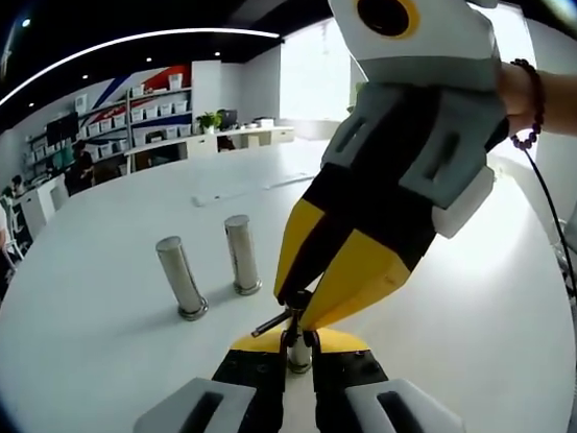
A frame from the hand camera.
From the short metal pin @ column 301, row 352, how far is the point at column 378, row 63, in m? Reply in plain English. The actual distance between the short metal pin @ column 301, row 352 and the point at column 378, row 63 is close to 0.161 meters.
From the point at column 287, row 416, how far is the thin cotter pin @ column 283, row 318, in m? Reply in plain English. The actual distance between the point at column 287, row 416 and the thin cotter pin @ column 283, row 318 is close to 0.065 meters.
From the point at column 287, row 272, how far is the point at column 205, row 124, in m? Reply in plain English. The actual distance between the point at column 287, row 272 and the point at column 205, row 124 is close to 3.474 meters.
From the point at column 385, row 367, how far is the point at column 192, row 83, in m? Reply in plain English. The actual distance between the point at column 385, row 367 and the point at column 192, row 83 is close to 5.748 meters.
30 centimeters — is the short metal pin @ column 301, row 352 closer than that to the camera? Yes.
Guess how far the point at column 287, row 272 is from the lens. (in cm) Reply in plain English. In camera coordinates, the point at column 287, row 272 has a depth of 9.8 centimeters.
